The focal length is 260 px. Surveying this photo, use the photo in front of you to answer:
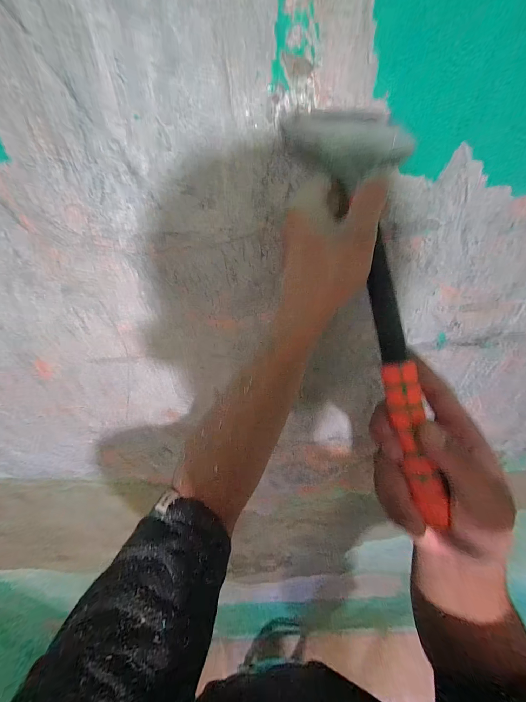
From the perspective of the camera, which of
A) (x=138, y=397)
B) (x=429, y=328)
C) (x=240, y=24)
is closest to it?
(x=240, y=24)

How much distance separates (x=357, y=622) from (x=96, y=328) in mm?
2008

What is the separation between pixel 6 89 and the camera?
19.9cm

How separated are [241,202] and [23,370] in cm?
36.9

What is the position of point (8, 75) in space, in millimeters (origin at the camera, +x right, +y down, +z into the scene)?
(-191, -207, 195)

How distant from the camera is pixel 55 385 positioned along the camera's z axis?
14.49 inches

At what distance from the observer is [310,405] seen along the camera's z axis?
0.419m

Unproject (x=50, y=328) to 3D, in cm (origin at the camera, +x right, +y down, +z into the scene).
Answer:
(-26.4, -2.7, 32.1)

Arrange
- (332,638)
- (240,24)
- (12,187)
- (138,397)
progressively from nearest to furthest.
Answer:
(240,24) < (12,187) < (138,397) < (332,638)

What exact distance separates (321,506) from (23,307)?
692 mm

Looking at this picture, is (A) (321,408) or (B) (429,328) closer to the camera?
(B) (429,328)

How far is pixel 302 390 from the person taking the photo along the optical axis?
39.7 centimetres

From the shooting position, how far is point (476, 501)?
0.540ft

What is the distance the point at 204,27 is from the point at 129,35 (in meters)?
0.054

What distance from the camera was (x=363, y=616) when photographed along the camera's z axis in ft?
4.570

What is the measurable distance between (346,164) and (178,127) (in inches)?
5.56

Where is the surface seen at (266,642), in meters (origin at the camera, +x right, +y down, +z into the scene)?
(0.019, 1.654, 1.444)

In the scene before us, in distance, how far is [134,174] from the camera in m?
0.232

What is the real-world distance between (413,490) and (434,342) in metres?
0.229

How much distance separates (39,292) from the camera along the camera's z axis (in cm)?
29.4

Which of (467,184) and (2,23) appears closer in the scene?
(2,23)

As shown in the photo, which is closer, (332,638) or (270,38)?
(270,38)

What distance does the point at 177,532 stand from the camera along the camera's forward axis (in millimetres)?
230
